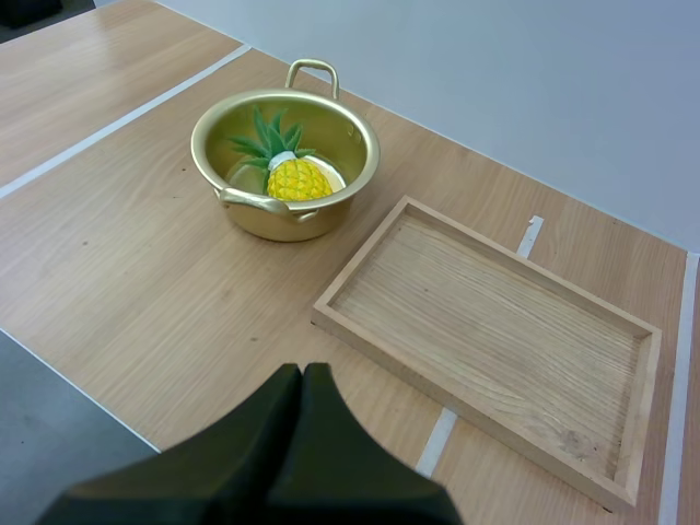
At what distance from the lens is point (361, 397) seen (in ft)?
1.073

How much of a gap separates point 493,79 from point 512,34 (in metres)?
0.049

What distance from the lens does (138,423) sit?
0.296 m

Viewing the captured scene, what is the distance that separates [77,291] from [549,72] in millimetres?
483

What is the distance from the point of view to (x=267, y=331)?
1.147 ft

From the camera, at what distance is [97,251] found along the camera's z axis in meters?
0.374

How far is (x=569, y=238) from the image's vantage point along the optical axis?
457 millimetres

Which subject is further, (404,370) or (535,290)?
(535,290)

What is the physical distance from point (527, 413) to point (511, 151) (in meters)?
0.311

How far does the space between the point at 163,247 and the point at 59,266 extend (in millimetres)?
85

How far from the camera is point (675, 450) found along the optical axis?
0.334m

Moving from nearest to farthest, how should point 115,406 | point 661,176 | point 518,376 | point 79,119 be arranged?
point 115,406, point 518,376, point 661,176, point 79,119

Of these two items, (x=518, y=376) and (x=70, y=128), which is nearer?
(x=518, y=376)

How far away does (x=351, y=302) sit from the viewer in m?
0.366

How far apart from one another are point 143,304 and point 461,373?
266mm

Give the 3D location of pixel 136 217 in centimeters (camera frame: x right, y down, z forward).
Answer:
(-20.6, -4.7, 40.1)

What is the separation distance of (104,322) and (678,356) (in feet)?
1.648

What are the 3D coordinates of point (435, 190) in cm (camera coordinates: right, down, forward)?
(9.3, -8.5, 47.5)

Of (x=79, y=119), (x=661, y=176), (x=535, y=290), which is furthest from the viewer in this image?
(x=79, y=119)

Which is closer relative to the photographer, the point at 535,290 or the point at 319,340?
the point at 319,340

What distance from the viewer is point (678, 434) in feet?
1.121

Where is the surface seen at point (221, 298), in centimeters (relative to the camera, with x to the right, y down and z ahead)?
(-11.2, 2.7, 36.3)

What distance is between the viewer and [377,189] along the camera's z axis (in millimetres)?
464
